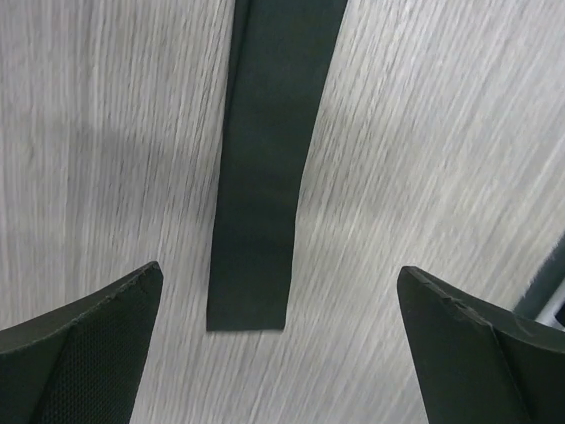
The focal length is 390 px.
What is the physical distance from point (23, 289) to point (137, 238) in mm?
67

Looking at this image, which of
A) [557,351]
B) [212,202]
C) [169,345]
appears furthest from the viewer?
[169,345]

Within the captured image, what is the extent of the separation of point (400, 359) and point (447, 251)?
7.3 centimetres

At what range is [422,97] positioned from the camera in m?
0.160

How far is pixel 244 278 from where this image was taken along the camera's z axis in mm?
194

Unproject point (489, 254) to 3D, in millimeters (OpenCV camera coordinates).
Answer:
(104, 21, 193)

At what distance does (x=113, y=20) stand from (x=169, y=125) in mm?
41

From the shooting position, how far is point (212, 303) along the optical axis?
0.655ft

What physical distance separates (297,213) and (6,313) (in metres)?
0.157

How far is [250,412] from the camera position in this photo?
0.774 ft

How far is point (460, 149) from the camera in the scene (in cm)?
17.0

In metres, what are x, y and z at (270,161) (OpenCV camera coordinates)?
(-0.005, -0.022, 0.169)

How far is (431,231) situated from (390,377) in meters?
0.098

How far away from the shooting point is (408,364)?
0.732 feet

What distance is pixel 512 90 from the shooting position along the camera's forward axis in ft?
0.525

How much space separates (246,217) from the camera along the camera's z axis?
18.0 centimetres

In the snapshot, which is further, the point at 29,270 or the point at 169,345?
the point at 169,345

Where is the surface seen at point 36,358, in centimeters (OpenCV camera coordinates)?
(-4.6, 2.8, 7.3)

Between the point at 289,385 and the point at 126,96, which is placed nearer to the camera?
the point at 126,96

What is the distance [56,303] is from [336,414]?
0.173 m

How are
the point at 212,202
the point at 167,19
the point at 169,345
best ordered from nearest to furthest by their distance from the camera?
the point at 167,19
the point at 212,202
the point at 169,345

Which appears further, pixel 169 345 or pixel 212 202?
pixel 169 345

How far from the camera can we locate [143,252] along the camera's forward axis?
0.613ft
